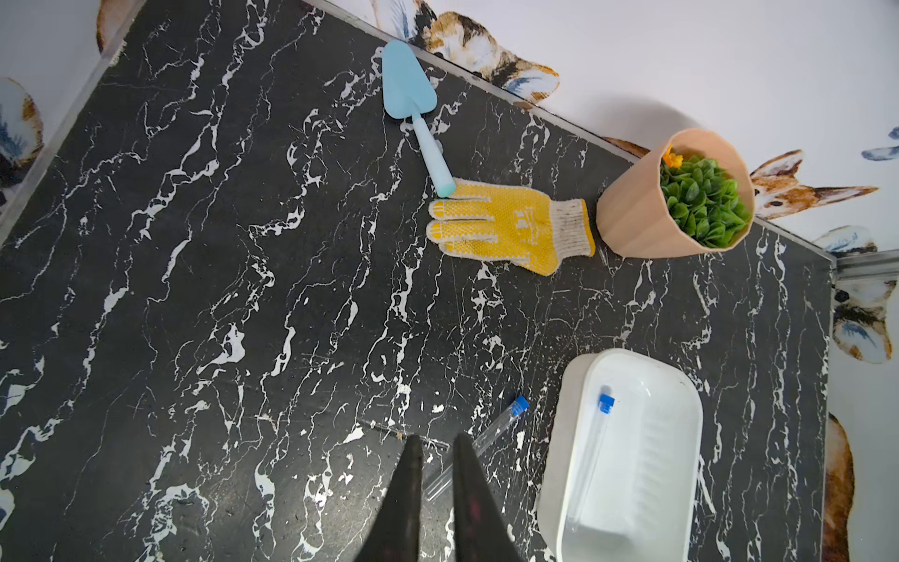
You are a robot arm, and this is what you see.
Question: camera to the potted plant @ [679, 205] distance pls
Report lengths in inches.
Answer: About 13.7 in from the camera.

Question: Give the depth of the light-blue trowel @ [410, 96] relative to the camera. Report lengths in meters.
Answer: 0.409 m.

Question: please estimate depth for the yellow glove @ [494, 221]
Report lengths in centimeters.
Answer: 40.9 cm or so.

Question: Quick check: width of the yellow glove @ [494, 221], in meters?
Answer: Roughly 0.102 m.

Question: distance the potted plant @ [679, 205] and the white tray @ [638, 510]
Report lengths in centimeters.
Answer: They're about 35.6 cm apart.

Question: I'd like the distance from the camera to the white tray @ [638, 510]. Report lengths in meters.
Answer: It's 0.400 m away.

